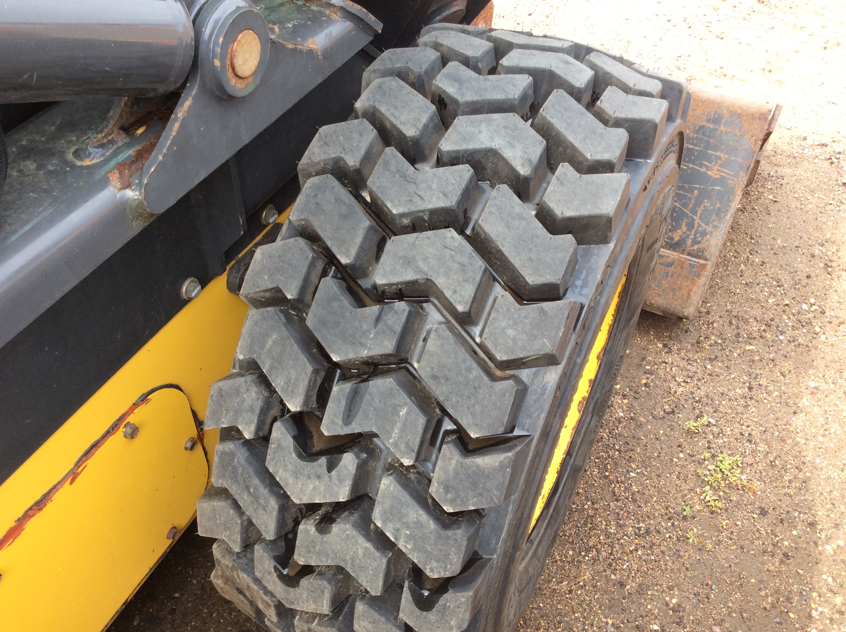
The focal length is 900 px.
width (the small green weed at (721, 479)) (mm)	78
